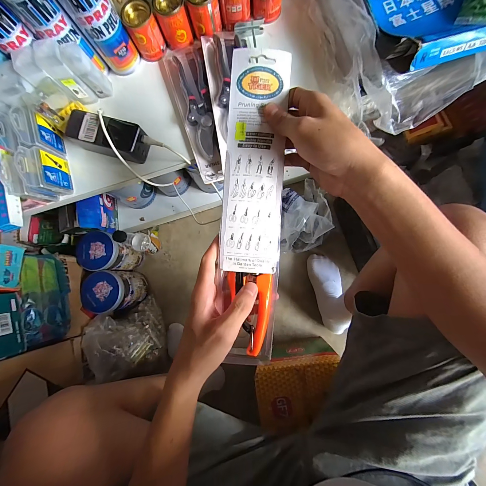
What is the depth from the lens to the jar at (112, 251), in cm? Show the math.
Edge pixels: (75, 253), (143, 253)
Actual size across the line of sight ≈ 21.1 cm
Apparent size = 143 - 75 = 68 px
Focal length ≈ 220 px
Depth = focal length · actual size / apparent size = 220 · 21.1 / 68 = 68.3 cm
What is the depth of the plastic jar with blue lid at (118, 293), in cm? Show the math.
Edge pixels: (80, 296), (147, 284)
Actual size across the line of sight ≈ 20.7 cm
Apparent size = √((147 - 80)² + (296 - 284)²) = 68 px
Depth = focal length · actual size / apparent size = 220 · 20.7 / 68 = 67.0 cm
